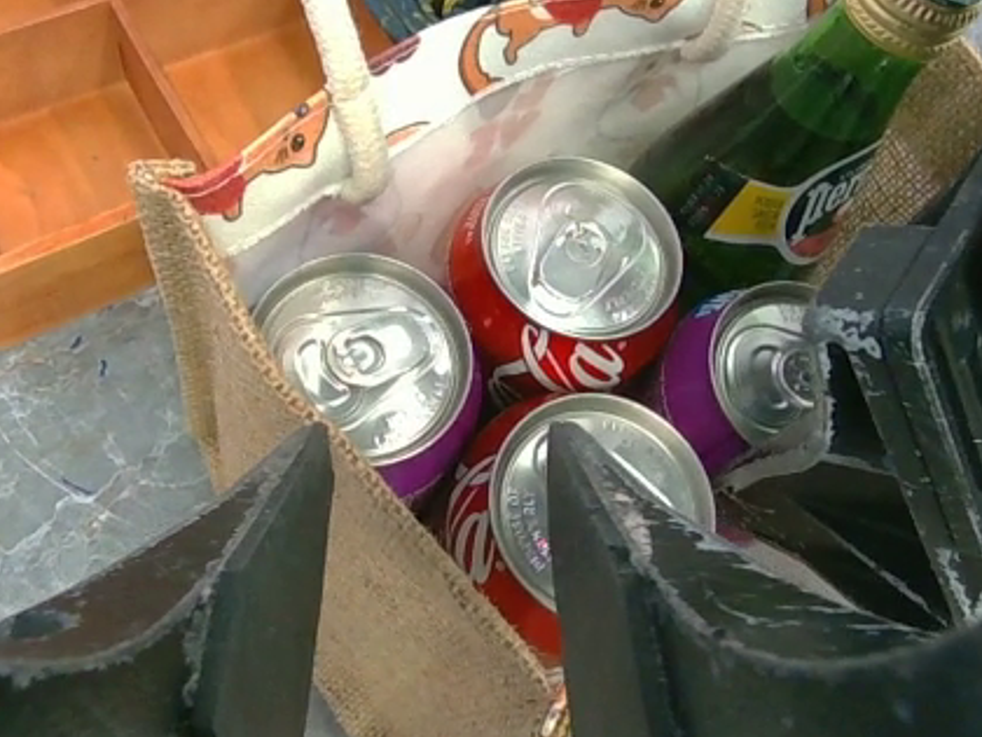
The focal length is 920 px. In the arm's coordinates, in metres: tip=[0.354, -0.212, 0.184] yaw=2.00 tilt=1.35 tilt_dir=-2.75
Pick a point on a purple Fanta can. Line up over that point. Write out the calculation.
Purple Fanta can: pixel (365, 333)
Going straight down, the gripper lands at: (363, 613)
Error right in the image ≈ -0.009 m
Error up in the image ≈ 0.045 m
Image right, in the arm's axes = (cos(yaw), sin(yaw)) = (cos(2.00), sin(2.00)) = (-0.416, 0.909)
Image up, in the arm's axes = (-sin(yaw), cos(yaw)) = (-0.909, -0.416)
Move = error right × image right + error up × image up = -0.009 × (-0.416, 0.909) + 0.045 × (-0.909, -0.416) = (-0.037, -0.027) m
New position = tip + move = (0.354, -0.212) + (-0.037, -0.027) = (0.317, -0.239) m
Distance to move = √((-0.037)² + (-0.027)²) = 0.046 m
Already lined up (within 0.02 m)? 0.046 ≥ 0.02, so no
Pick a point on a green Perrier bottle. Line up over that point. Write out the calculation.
Green Perrier bottle: pixel (754, 176)
Going straight down, the gripper lands at: (363, 613)
Error right in the image ≈ 0.091 m
Error up in the image ≈ 0.093 m
Image right, in the arm's axes = (cos(yaw), sin(yaw)) = (cos(2.00), sin(2.00)) = (-0.416, 0.909)
Image up, in the arm's axes = (-sin(yaw), cos(yaw)) = (-0.909, -0.416)
Move = error right × image right + error up × image up = 0.091 × (-0.416, 0.909) + 0.093 × (-0.909, -0.416) = (-0.122, 0.044) m
New position = tip + move = (0.354, -0.212) + (-0.122, 0.044) = (0.232, -0.168) m
Distance to move = √((-0.122)² + 0.044²) = 0.130 m
Already lined up (within 0.02 m)? 0.130 ≥ 0.02, so no
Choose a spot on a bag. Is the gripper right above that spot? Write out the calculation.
Bag: pixel (583, 71)
Going straight down, the gripper lands at: (363, 613)
Error right in the image ≈ 0.048 m
Error up in the image ≈ 0.127 m
Image right, in the arm's axes = (cos(yaw), sin(yaw)) = (cos(2.00), sin(2.00)) = (-0.416, 0.909)
Image up, in the arm's axes = (-sin(yaw), cos(yaw)) = (-0.909, -0.416)
Move = error right × image right + error up × image up = 0.048 × (-0.416, 0.909) + 0.127 × (-0.909, -0.416) = (-0.135, -0.009) m
New position = tip + move = (0.354, -0.212) + (-0.135, -0.009) = (0.219, -0.221) m
Distance to move = √((-0.135)² + (-0.009)²) = 0.135 m
Lined up (within 0.02 m)? 0.135 ≥ 0.02, so no
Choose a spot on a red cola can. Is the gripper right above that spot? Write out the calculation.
Red cola can: pixel (566, 258)
Going straight down, the gripper lands at: (363, 613)
Error right in the image ≈ 0.041 m
Error up in the image ≈ 0.069 m
Image right, in the arm's axes = (cos(yaw), sin(yaw)) = (cos(2.00), sin(2.00)) = (-0.416, 0.909)
Image up, in the arm's axes = (-sin(yaw), cos(yaw)) = (-0.909, -0.416)
Move = error right × image right + error up × image up = 0.041 × (-0.416, 0.909) + 0.069 × (-0.909, -0.416) = (-0.080, 0.009) m
New position = tip + move = (0.354, -0.212) + (-0.080, 0.009) = (0.274, -0.203) m
Distance to move = √((-0.080)² + 0.009²) = 0.081 m
Lined up (within 0.02 m)? 0.081 ≥ 0.02, so no
